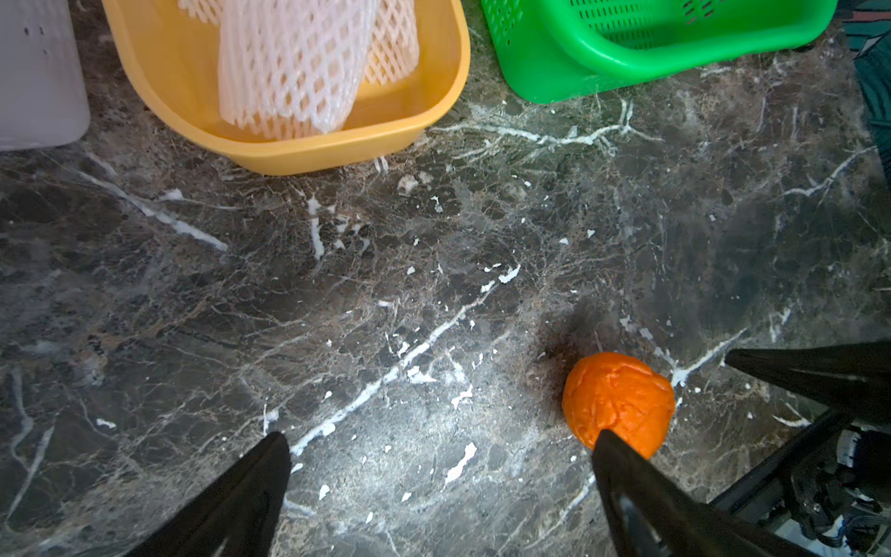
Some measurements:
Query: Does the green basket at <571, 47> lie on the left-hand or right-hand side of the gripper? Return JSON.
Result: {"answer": "right"}
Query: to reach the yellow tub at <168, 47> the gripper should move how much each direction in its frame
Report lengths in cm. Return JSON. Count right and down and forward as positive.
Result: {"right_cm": -14.3, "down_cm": -11.2, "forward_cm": 13.6}
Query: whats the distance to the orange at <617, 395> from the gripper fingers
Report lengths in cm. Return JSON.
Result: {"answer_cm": 15.7}
